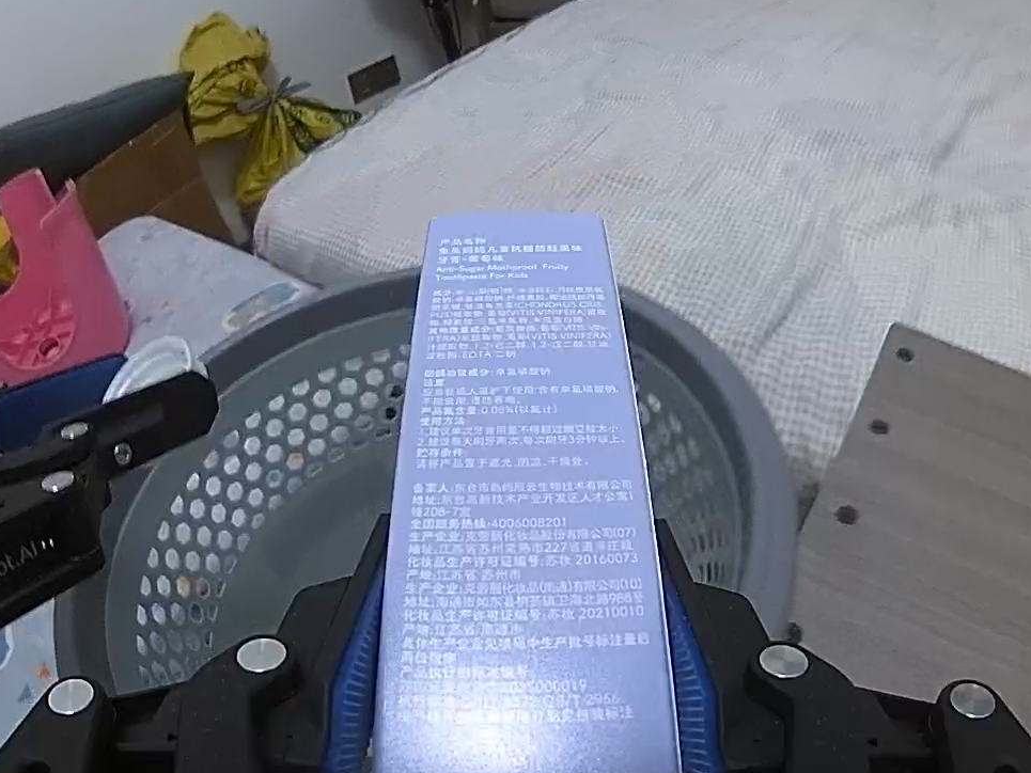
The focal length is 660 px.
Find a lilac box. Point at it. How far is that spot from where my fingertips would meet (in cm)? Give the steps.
Where the fingertips would meet: pixel (529, 548), depth ≈ 12.9 cm
Lilac box: pixel (525, 711), depth ≈ 8.2 cm
Forward = object depth − fingertip depth = 8.2 − 12.9 = -4.7 cm
Right of the fingertips ≈ -0.1 cm
Down from the fingertips ≈ 1.1 cm
Distance = √(forward² + right² + down²) = √((-4.7)² + (-0.1)² + 1.1²) = 4.8 cm
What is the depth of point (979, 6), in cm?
82.9
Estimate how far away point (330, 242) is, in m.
0.59
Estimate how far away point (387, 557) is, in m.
0.10
